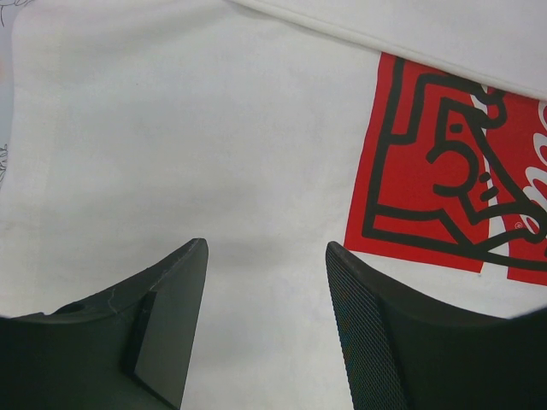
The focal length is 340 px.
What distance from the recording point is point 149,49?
208mm

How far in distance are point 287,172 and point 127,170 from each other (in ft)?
0.334

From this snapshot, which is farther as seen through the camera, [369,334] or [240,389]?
[240,389]

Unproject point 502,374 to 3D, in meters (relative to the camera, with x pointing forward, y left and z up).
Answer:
(0.042, -0.030, -0.021)

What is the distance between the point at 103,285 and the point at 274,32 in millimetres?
196

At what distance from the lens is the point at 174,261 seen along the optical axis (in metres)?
0.112

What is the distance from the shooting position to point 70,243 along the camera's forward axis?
0.688ft

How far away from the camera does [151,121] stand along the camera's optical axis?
0.690 feet

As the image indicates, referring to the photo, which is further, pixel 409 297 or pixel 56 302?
pixel 56 302

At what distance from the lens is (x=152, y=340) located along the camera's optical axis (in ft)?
0.273

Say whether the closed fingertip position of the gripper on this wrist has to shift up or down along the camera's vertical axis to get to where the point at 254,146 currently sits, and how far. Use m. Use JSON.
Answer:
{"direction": "up", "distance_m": 0.058}

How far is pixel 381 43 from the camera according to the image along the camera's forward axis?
0.220 meters

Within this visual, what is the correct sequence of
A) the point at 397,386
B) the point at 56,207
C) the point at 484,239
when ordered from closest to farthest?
the point at 397,386
the point at 56,207
the point at 484,239

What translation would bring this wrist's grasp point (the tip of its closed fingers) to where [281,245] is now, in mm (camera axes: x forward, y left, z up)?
(73, -11, -7)

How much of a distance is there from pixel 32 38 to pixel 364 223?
238mm

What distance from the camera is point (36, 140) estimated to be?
0.671 ft

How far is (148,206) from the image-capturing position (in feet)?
0.699

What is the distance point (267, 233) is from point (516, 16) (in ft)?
0.746

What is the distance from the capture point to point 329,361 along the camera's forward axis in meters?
0.230

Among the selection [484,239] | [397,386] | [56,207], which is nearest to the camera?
[397,386]

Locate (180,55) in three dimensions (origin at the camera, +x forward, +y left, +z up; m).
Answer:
(0.210, 0.054, 0.096)

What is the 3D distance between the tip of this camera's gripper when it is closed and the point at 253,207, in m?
0.072

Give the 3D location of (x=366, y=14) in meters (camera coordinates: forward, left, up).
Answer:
(0.219, -0.066, 0.128)

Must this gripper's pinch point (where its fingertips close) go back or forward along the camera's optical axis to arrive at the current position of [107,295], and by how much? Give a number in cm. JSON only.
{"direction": "back", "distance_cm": 6.4}

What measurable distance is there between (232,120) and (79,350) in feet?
0.594

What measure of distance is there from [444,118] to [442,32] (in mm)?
58

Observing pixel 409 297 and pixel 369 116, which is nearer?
pixel 409 297
